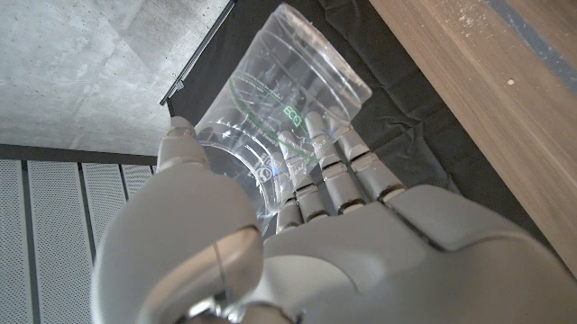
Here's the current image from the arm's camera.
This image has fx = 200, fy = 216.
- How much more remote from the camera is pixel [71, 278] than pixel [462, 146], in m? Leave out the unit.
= 0.509
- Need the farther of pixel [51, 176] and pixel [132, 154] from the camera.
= pixel [132, 154]
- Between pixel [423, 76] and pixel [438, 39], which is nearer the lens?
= pixel [438, 39]
